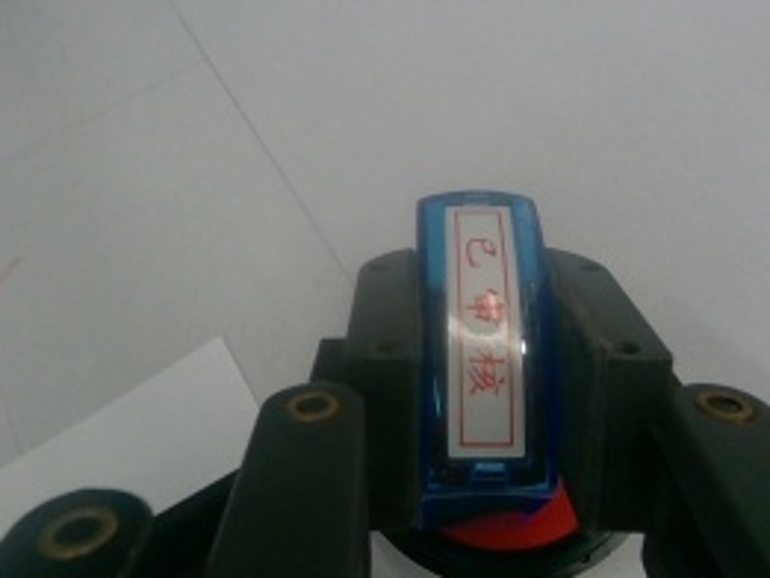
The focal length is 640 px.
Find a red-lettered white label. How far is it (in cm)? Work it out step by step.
Position in the image: (485, 322)
Edge pixels: (482, 207), (487, 457)
Apparent span = sqrt((487 - 482)^2 + (457 - 207)^2) = 250 px
True span ≈ 3.5 cm
Distance = focal length * true span / apparent span = 640 * 3.5 / 250 = 9.0 cm
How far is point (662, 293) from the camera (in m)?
0.160
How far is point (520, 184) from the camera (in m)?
0.179
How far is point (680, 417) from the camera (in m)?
0.070
